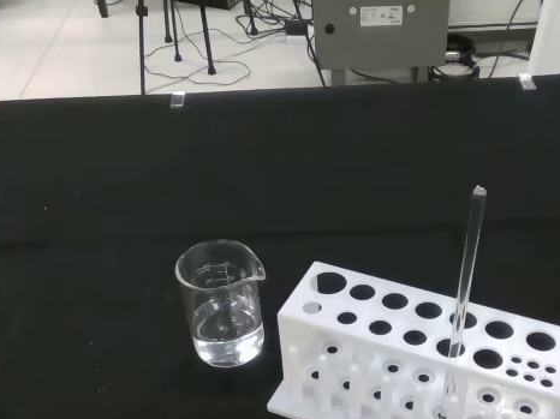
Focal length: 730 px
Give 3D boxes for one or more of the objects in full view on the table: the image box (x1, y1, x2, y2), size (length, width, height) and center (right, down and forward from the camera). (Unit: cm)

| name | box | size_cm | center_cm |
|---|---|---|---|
| glass beaker | [175, 240, 266, 367] | [6.9, 6.8, 9.6] | [-4.8, 8.5, 65.4] |

